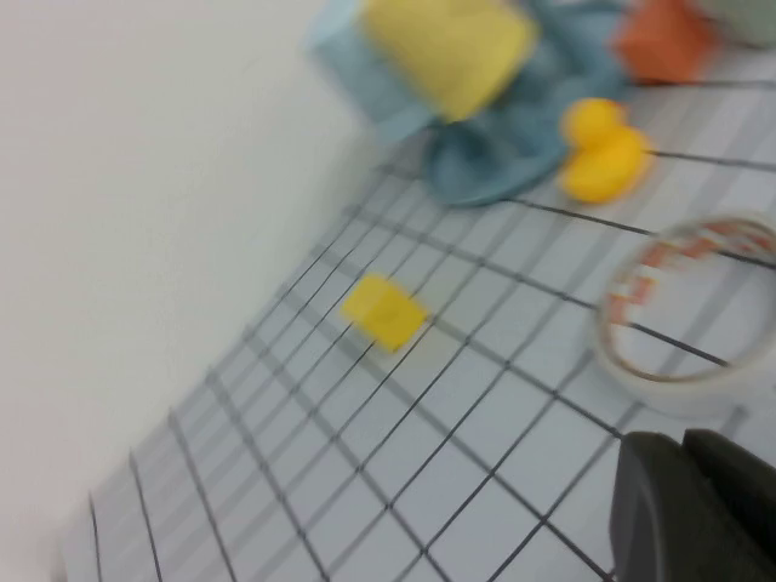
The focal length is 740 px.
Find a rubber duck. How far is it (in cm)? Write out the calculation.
Location: (608, 163)
Endpoints: (602, 202), (607, 99)
Size in the image = √((607 - 602)² + (202 - 99)²) = 103 px
True size ≈ 5.5 cm
Distance = focal length × true size / size in the image = 740 × 5.5 / 103 = 39.5 cm
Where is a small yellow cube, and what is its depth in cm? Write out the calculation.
Location: (378, 306)
Endpoints: (354, 287), (412, 334)
Size in the image = √((412 - 354)² + (334 - 287)²) = 75 px
True size ≈ 4.9 cm
Distance = focal length × true size / size in the image = 740 × 4.9 / 75 = 48.3 cm
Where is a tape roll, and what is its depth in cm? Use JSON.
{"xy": [742, 382], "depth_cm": 27.9}
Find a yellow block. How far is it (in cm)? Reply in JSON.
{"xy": [458, 49], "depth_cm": 40.9}
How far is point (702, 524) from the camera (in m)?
0.085
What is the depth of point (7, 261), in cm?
55.6
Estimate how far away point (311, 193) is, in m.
0.659
